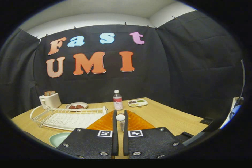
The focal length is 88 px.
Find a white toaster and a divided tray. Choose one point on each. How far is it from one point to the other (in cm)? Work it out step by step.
White toaster: at (50, 100), depth ≈ 56.4 cm
Divided tray: at (137, 103), depth ≈ 67.2 cm
Offset in the image plane ≈ 73.1 cm
Depth offset = 67.2 - 56.4 = 10.8 cm
Straight-line distance = sqrt(offset in the image plane^2 + depth offset^2) = sqrt(73.1^2 + 10.8^2) = 73.9 cm
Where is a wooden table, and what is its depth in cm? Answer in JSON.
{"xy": [171, 115], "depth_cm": 40.0}
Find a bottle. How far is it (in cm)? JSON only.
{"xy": [117, 100], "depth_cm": 59.3}
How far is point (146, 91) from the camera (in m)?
0.914
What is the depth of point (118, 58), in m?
0.852
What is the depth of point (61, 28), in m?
0.799
